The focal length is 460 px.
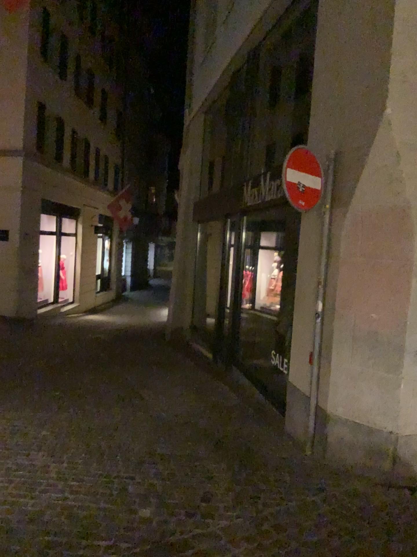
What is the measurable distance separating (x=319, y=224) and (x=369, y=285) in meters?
0.87

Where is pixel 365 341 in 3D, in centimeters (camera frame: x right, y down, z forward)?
(128, 56, 377)

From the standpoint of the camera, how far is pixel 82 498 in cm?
305

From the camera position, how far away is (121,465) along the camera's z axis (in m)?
3.61

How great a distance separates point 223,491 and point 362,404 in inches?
52.6

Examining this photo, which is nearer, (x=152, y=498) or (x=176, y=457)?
(x=152, y=498)

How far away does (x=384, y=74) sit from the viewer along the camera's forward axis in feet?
11.3

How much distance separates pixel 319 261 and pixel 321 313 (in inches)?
19.1

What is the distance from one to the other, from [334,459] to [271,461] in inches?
21.4

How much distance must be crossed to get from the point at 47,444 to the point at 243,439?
5.77 ft

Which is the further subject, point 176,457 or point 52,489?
point 176,457

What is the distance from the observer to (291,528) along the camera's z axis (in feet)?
9.47

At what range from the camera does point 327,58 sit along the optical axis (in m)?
4.37

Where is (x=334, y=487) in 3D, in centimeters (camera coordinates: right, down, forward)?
(95, 160, 347)

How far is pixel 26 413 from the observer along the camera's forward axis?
4.62 m

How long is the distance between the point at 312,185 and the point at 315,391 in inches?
72.7

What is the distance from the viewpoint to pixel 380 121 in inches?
137

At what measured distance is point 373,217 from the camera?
3.68 metres

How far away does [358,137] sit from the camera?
3719mm

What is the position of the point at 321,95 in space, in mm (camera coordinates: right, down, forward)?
(1079, -1673, 4402)
